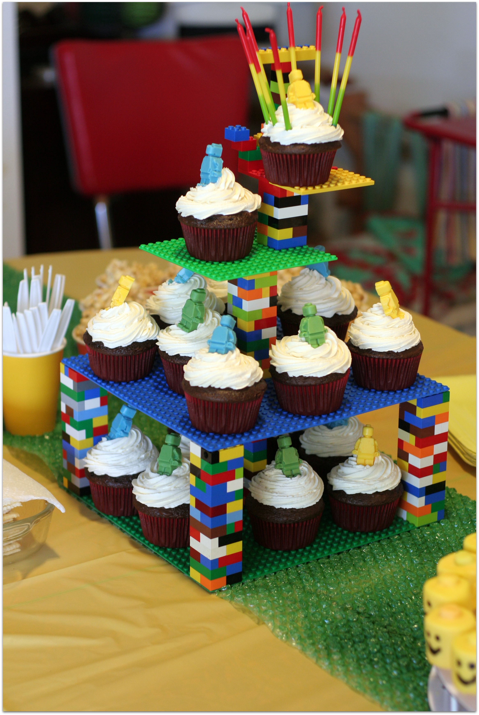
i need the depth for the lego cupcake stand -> 127cm
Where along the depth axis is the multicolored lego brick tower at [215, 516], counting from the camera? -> 116cm
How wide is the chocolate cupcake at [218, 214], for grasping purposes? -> 7cm
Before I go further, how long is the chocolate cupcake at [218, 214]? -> 10cm
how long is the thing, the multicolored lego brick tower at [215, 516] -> 11cm
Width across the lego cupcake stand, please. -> 34cm
